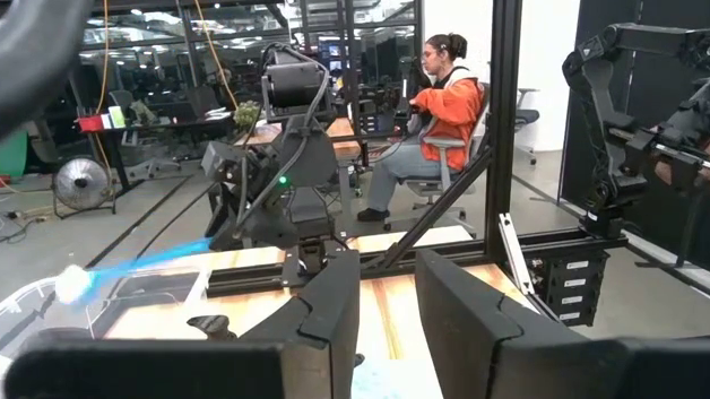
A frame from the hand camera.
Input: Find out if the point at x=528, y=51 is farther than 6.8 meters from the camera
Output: No
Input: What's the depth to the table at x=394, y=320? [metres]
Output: Roughly 0.59 meters
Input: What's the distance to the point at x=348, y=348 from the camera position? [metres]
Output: Roughly 0.08 meters
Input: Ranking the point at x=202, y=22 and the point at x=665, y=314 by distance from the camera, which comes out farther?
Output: The point at x=202, y=22
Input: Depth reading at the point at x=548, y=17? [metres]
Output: Roughly 3.29 meters
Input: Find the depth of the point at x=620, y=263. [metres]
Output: Roughly 2.13 meters
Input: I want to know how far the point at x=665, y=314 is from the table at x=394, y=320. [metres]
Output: Roughly 1.84 meters
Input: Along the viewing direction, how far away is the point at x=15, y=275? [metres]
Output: Roughly 2.59 meters
